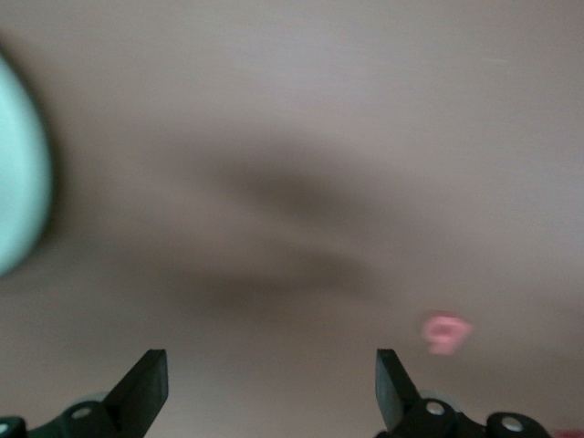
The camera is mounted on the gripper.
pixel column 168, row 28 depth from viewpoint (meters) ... 0.217
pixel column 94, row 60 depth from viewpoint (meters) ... 0.223
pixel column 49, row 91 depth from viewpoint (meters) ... 0.228
